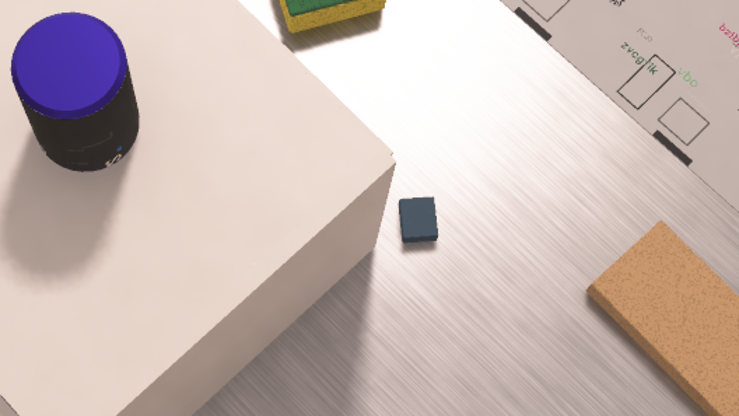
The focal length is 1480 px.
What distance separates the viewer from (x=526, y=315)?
4.037 ft

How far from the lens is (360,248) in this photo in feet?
3.911

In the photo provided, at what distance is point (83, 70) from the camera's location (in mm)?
925

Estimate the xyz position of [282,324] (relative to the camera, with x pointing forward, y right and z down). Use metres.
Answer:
(1.183, -0.070, 0.093)

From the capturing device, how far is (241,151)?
3.385 feet

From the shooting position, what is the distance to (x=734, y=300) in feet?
4.010

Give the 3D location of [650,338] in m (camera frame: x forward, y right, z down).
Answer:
(1.208, 0.225, 0.105)

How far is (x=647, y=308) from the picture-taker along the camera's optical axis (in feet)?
3.987

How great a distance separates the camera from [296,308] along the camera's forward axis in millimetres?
1178

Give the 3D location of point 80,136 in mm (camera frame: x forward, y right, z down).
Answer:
(950, -188, -46)

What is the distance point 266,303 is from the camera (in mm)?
1069

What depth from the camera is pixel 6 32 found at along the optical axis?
1.048 m
